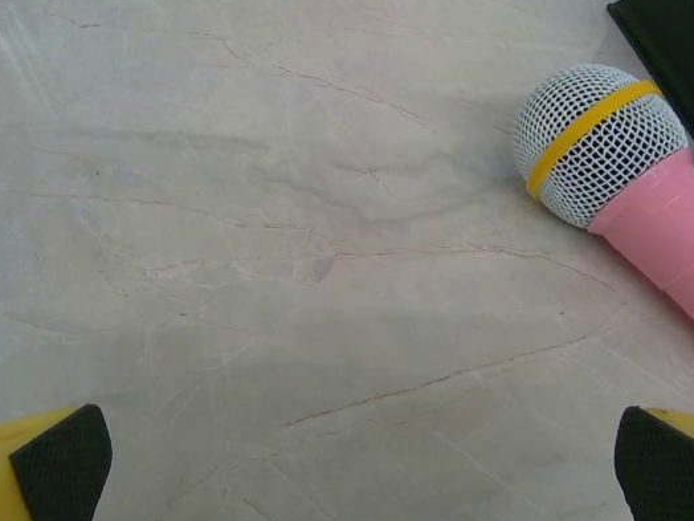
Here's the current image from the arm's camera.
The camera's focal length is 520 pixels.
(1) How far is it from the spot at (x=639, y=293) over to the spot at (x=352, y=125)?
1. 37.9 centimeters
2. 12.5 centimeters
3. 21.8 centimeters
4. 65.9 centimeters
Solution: 2.
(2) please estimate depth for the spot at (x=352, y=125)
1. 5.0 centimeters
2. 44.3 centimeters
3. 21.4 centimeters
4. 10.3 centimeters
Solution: 3.
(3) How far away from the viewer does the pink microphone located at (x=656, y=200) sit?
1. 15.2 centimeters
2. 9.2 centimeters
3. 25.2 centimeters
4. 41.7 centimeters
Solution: 1.
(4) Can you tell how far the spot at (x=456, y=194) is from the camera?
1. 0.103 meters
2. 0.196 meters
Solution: 2.
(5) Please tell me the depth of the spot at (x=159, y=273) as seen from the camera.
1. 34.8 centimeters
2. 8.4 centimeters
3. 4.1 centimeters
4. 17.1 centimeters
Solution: 4.
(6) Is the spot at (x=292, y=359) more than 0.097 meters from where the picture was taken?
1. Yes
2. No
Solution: 1.
